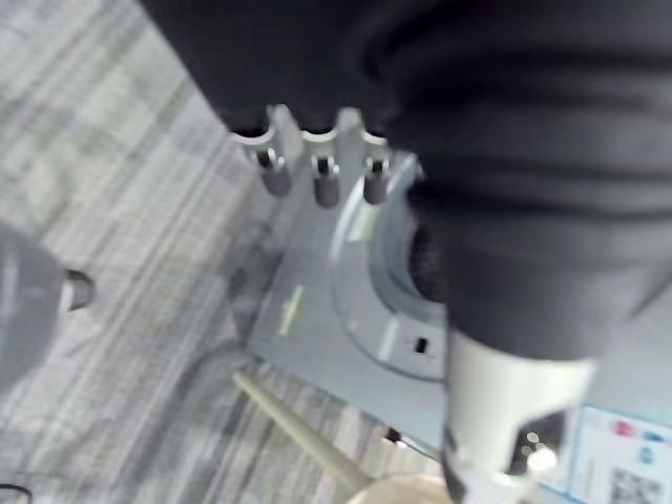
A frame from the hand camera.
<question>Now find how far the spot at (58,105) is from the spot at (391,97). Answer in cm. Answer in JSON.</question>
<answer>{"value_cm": 62.6}</answer>
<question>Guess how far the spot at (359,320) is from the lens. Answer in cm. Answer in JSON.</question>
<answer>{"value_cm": 42.3}</answer>
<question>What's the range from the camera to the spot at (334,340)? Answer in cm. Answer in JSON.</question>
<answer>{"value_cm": 44.2}</answer>
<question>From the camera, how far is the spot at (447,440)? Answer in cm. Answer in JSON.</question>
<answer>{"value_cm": 10.3}</answer>
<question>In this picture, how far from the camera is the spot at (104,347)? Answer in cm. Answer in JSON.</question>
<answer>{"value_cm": 50.1}</answer>
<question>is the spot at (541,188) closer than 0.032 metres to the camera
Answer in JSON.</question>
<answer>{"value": false}</answer>
